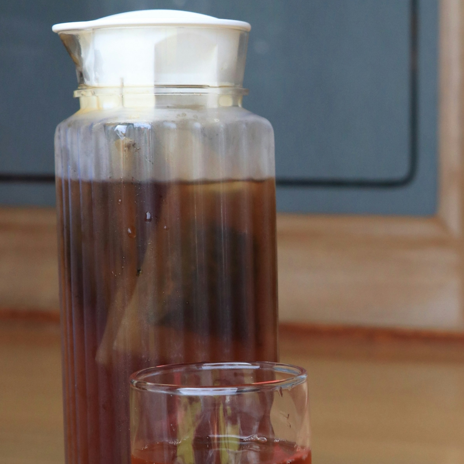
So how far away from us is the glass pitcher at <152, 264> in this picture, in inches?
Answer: 28.8 in
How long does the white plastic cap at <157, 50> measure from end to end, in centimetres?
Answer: 7.6 cm
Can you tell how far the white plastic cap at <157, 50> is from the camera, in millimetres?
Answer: 721 mm
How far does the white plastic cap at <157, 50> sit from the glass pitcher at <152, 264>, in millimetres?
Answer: 91 mm
